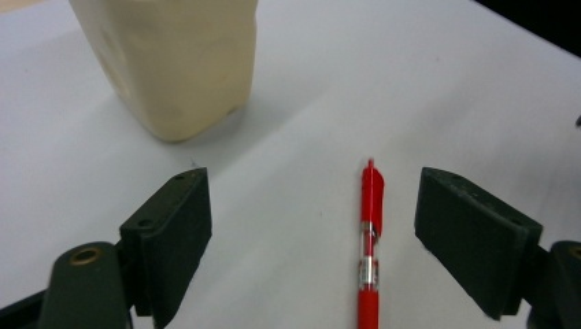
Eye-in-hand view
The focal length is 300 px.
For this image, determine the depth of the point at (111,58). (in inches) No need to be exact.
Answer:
6 in
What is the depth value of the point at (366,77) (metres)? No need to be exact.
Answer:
0.30 m
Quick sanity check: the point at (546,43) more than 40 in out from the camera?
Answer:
nope
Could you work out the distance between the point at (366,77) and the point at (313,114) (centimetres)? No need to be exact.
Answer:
8 cm
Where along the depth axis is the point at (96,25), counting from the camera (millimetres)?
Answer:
145 mm
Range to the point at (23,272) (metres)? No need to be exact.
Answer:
0.16 m
